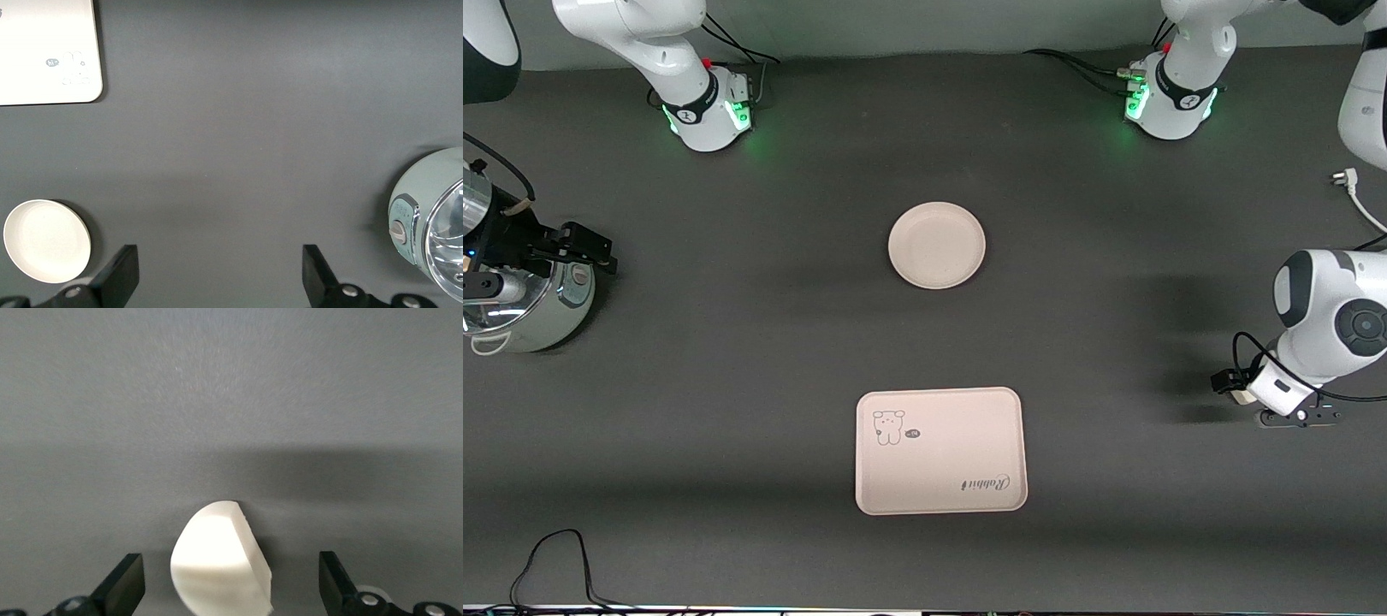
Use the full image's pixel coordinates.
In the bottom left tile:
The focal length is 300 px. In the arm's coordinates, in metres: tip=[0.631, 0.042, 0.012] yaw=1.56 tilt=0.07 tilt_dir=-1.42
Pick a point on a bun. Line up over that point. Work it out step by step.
Bun: at (220, 576)
Going straight down, the gripper lands at: (232, 572)
Error right in the picture ≈ -0.002 m
Error up in the picture ≈ 0.008 m
Picture right, in the arm's axes = (cos(yaw), sin(yaw)) = (cos(1.56), sin(1.56)) = (0.011, 1.000)
Picture up, in the arm's axes = (-sin(yaw), cos(yaw)) = (-1.000, 0.011)
Move = error right × picture right + error up × picture up = -0.002 × (0.011, 1.000) + 0.008 × (-1.000, 0.011) = (-0.008, -0.002) m
Target = tip + move = (0.631, 0.042) + (-0.008, -0.002) = (0.623, 0.040) m
Distance to move = √((-0.008)² + (-0.002)²) = 0.008 m
Lined up to begin with (within 0.02 m)? 0.008 < 0.02, so yes
